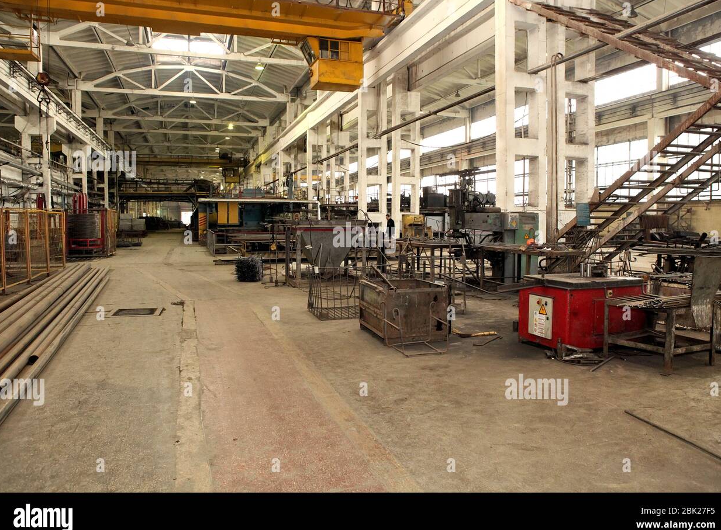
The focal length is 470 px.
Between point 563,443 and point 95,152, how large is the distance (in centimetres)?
3415

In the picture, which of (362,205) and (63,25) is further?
(63,25)

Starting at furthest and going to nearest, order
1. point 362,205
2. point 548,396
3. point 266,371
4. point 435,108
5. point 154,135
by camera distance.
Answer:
1. point 154,135
2. point 435,108
3. point 362,205
4. point 266,371
5. point 548,396

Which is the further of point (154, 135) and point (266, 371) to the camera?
point (154, 135)

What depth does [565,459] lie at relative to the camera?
344cm

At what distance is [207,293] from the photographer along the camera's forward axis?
1195 cm

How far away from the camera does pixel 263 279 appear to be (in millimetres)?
14869

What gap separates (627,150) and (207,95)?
23.8 m

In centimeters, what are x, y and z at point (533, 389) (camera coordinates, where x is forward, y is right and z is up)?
(493, 183, -132)

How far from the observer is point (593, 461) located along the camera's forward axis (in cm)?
339

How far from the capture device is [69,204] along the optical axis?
2731cm

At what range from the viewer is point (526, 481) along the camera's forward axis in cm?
314

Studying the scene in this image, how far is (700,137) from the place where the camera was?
60.3 feet

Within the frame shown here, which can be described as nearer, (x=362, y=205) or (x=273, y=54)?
(x=362, y=205)

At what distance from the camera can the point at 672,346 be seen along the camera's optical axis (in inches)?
215

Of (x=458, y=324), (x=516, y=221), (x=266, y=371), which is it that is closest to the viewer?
(x=266, y=371)

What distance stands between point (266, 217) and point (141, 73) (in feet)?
43.3

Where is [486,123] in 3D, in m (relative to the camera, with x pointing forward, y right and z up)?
(28.24, 7.61, 8.56)

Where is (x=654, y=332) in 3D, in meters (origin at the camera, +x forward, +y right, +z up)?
(6.22, 3.93, -0.90)

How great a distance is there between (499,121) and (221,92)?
81.6 ft

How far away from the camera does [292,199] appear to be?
25.3m

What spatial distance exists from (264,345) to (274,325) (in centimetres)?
132

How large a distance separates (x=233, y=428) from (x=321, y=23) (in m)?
14.5
